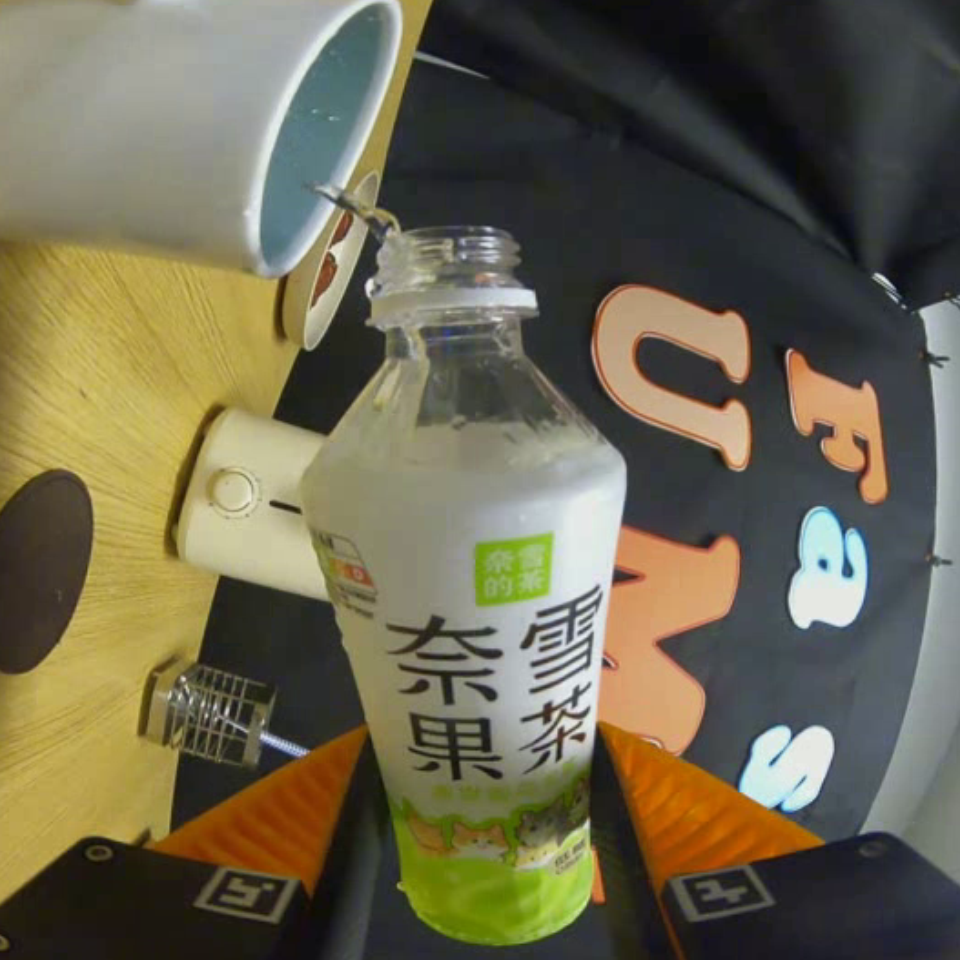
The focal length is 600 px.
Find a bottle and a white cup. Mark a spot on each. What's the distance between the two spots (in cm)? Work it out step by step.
Bottle: at (463, 487), depth ≈ 8.2 cm
White cup: at (132, 113), depth ≈ 5.9 cm
Gap across the image ≈ 8.0 cm
Depth gap = 8.2 − 5.9 = 2.3 cm
Total distance = √(gap across the image² + depth gap²) = √(8.0² + 2.3²) = 8.3 cm
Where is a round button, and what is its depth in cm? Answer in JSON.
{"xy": [228, 490], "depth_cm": 33.6}
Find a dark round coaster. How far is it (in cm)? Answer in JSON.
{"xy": [42, 532], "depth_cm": 18.0}
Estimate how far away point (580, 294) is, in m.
0.826
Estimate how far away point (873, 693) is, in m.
0.941
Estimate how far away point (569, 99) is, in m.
0.863
